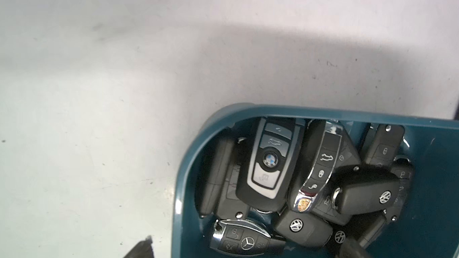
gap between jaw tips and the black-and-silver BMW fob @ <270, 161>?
75 mm
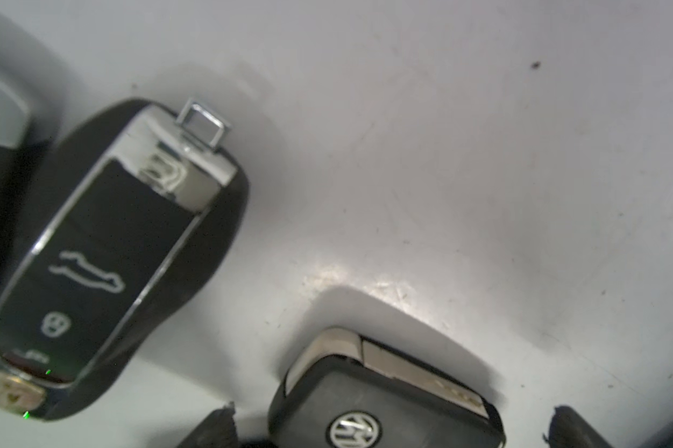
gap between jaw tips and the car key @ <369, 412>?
8 mm
